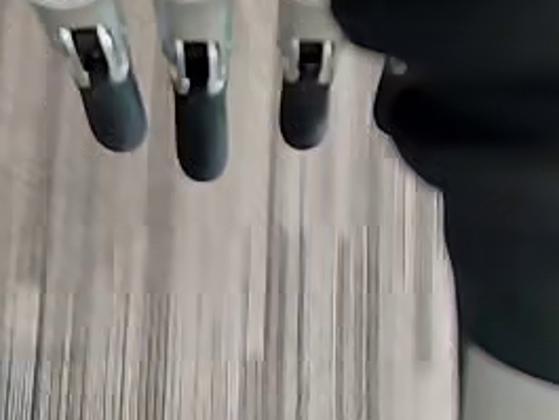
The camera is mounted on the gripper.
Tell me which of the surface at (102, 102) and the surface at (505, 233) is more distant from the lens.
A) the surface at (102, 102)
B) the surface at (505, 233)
A)
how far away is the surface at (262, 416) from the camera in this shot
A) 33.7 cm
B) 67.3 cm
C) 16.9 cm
B)
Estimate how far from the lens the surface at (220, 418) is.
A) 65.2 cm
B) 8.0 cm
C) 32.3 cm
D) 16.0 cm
A)
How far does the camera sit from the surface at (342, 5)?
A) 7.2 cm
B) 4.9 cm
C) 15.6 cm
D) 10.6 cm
A)
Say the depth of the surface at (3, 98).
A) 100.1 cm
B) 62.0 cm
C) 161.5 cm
B)
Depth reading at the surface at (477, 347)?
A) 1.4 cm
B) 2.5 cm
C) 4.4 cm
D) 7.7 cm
D)
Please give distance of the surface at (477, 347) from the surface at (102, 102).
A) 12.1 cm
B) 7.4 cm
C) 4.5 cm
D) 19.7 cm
A)
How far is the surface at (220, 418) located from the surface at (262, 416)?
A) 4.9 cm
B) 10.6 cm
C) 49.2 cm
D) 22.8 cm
A)
